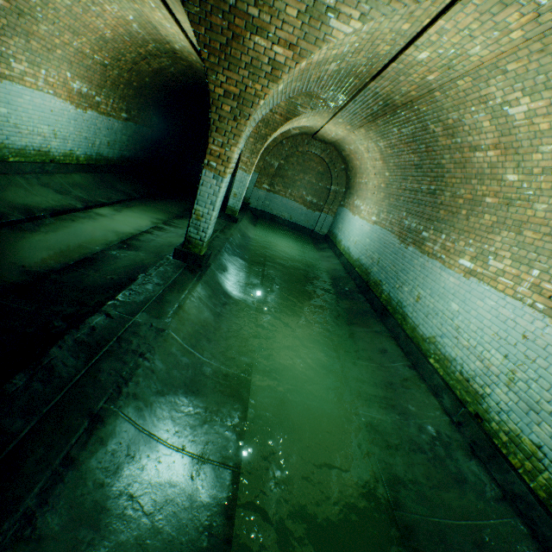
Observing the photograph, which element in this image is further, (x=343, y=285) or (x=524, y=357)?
(x=343, y=285)

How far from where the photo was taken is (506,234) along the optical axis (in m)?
4.27

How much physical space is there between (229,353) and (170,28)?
748 cm

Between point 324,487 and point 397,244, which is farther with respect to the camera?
point 397,244

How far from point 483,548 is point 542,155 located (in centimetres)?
454

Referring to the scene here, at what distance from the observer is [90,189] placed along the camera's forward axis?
8391 mm

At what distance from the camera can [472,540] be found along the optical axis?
2752 mm

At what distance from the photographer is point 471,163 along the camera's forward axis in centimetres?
491

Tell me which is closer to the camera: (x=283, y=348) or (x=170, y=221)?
(x=283, y=348)

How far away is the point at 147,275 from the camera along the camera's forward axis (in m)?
4.52

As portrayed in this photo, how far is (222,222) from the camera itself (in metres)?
9.64

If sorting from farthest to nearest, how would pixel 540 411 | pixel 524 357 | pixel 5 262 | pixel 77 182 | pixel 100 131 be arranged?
pixel 100 131 > pixel 77 182 > pixel 5 262 > pixel 524 357 > pixel 540 411

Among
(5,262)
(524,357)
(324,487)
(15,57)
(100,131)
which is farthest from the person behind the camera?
(100,131)

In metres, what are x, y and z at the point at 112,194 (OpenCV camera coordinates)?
(-5.33, -2.66, 9.00)

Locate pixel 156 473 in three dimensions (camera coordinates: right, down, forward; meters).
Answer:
(-0.98, 1.62, 2.27)

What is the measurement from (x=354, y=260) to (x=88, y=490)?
948 cm

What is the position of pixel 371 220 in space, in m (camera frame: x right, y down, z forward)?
(3.38, -1.97, 9.80)

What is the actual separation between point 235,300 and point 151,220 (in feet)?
15.9

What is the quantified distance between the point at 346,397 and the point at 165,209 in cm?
907

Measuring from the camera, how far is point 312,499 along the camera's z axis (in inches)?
108

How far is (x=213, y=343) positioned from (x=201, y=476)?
181 cm

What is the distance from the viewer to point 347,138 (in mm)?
10555

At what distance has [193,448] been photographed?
8.56ft
